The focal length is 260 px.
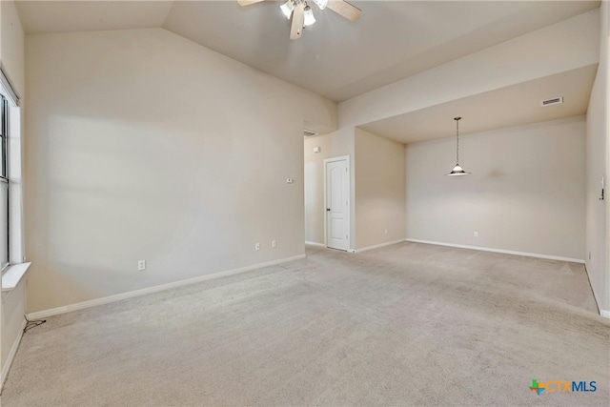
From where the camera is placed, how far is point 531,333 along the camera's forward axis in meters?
2.35

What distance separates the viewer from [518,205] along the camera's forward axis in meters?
5.54

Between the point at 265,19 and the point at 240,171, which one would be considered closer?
the point at 265,19

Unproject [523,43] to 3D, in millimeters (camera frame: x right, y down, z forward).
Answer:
(2944, -2155, 3490)

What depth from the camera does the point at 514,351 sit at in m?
2.08

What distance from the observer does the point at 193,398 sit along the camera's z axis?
1.62 metres

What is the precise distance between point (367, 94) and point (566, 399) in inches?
206

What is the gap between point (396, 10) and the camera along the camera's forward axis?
9.99 ft

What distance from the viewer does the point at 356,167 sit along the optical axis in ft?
19.2

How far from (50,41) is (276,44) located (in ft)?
8.57

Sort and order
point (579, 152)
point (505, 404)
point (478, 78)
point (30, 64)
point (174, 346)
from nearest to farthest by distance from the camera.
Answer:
point (505, 404)
point (174, 346)
point (30, 64)
point (478, 78)
point (579, 152)

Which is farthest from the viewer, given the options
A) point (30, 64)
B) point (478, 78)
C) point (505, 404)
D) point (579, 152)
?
point (579, 152)

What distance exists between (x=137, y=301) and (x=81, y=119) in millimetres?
2219

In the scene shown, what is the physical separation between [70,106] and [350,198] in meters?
4.82

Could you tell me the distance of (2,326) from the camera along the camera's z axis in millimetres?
1879

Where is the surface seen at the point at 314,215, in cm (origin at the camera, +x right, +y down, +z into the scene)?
(24, 33, 687)

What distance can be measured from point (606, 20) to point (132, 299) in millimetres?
5913

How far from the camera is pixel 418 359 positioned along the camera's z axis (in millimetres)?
1974

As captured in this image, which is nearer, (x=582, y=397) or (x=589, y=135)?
(x=582, y=397)

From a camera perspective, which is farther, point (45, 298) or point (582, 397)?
point (45, 298)

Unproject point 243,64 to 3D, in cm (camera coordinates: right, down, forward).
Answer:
(-104, -235, 438)

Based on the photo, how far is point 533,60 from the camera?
3422mm

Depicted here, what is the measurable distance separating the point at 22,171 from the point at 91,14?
178cm
